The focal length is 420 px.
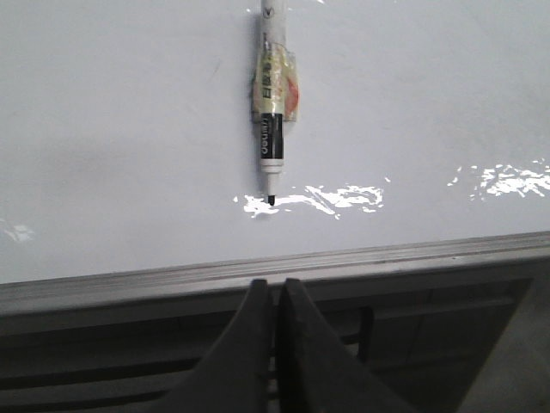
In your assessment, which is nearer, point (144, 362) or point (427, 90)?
point (427, 90)

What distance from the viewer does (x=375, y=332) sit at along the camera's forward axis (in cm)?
43.3

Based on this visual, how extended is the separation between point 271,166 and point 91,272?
132 millimetres

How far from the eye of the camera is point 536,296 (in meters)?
0.406

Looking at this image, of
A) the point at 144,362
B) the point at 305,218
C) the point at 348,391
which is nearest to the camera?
the point at 348,391

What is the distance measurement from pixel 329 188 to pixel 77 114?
0.553ft

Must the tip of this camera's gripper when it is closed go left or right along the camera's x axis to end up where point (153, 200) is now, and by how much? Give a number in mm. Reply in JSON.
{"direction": "left", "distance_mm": 78}

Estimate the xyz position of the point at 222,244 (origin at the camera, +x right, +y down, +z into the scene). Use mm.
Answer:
(-35, 37, 279)

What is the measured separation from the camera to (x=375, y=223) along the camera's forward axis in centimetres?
29.5

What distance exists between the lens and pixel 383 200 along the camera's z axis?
29.6 centimetres

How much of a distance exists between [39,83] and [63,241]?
0.323ft

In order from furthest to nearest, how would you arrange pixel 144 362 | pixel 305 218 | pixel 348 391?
pixel 144 362, pixel 305 218, pixel 348 391

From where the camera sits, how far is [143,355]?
13.24 inches

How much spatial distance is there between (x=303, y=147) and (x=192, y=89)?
82 millimetres

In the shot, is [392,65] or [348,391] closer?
[348,391]

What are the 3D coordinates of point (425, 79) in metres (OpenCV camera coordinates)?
(0.105, -0.076, 0.297)

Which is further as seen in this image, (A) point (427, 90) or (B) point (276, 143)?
(A) point (427, 90)

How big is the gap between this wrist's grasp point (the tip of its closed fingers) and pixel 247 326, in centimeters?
3.1

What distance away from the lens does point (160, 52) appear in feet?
0.893

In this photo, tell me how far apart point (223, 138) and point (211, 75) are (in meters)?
0.041

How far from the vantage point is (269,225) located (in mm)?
284

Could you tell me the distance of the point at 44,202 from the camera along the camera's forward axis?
0.867ft

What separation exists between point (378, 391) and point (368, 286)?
0.773 ft

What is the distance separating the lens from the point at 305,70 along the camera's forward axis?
0.285 m

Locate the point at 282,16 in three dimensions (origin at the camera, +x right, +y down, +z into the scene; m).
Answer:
(0.004, -0.103, 0.254)

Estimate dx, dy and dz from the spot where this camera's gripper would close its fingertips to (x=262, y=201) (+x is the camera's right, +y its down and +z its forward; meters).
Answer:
(-0.008, -0.025, 0.167)

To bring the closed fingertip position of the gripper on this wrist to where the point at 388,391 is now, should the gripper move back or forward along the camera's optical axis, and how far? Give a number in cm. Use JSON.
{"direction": "back", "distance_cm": 4.9}
